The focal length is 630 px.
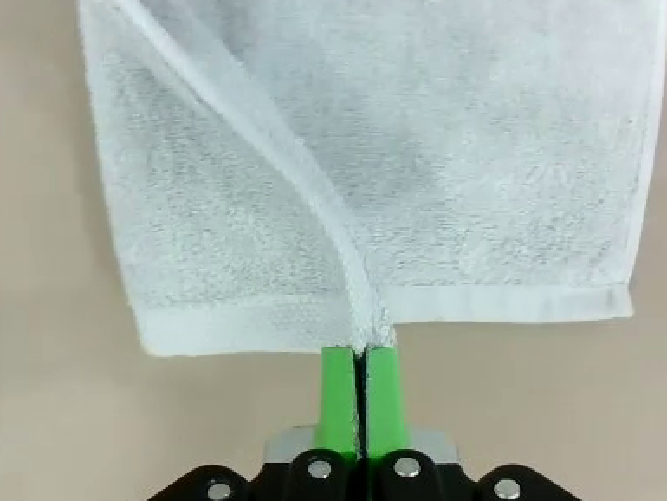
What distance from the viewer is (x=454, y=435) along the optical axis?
0.283 metres

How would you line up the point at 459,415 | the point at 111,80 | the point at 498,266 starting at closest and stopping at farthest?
the point at 111,80 → the point at 498,266 → the point at 459,415

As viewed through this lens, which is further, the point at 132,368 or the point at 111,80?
the point at 132,368

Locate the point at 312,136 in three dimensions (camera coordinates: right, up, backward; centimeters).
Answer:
(-0.8, 4.1, -22.5)

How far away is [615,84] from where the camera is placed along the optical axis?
0.227 metres

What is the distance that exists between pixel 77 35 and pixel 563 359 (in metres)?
0.246

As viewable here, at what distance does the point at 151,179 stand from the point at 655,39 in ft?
0.672

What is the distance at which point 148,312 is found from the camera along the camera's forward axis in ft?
0.783

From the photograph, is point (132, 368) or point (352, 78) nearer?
point (352, 78)

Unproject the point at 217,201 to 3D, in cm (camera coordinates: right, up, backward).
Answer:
(-4.2, 1.7, -22.3)

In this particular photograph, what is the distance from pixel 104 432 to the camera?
0.266 meters

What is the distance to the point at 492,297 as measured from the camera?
0.842 ft

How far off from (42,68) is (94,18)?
1.16 inches

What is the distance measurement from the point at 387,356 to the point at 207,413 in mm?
144

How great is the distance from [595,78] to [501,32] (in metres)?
0.044

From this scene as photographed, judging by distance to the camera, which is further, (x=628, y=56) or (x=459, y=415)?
(x=459, y=415)

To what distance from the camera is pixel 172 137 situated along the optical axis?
0.213m

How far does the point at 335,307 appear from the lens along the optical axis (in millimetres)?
243

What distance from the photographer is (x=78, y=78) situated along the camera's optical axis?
209 millimetres

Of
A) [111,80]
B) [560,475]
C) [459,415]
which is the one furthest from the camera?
[560,475]

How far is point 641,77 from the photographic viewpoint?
0.745 ft

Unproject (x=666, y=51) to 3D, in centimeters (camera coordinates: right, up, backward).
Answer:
(13.7, 8.1, -22.4)

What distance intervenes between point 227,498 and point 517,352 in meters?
0.193
